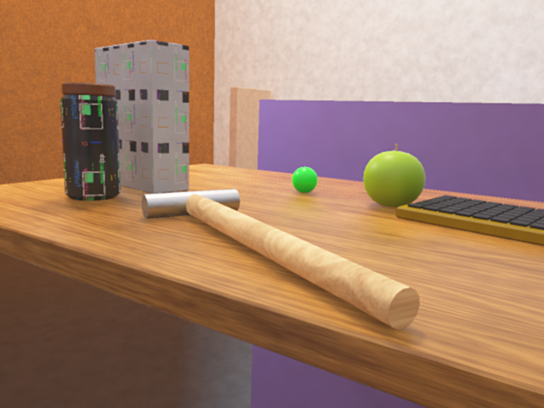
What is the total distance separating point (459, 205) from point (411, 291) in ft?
1.11

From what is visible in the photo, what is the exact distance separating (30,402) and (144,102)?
123.2 centimetres

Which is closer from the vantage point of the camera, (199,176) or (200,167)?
(199,176)

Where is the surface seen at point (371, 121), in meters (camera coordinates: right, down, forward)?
(0.233, -0.193, 1.073)

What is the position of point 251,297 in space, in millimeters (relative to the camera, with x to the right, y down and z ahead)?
(-14, 61, 299)

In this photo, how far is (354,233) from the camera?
0.47m

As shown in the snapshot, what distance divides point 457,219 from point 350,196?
20.9cm

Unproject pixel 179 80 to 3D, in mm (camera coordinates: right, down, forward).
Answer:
(-132, -177, 657)

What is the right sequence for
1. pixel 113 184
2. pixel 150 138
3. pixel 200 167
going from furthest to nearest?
pixel 200 167 > pixel 150 138 > pixel 113 184

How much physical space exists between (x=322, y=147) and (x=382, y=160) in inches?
22.08

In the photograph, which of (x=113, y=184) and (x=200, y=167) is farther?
(x=200, y=167)

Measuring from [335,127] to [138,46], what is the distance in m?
0.59

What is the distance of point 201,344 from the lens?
182.0 centimetres

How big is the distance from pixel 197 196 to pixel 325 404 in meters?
0.96

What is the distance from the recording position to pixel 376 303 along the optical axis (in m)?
0.26

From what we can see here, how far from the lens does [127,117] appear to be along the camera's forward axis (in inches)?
26.78

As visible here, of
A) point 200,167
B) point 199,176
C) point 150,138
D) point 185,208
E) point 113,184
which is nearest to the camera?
point 185,208

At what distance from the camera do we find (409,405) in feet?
3.68

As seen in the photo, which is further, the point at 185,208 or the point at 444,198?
the point at 444,198

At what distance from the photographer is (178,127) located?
2.191 feet

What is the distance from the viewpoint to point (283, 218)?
533mm

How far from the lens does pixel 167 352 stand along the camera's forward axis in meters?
1.75

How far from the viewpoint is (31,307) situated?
2104mm
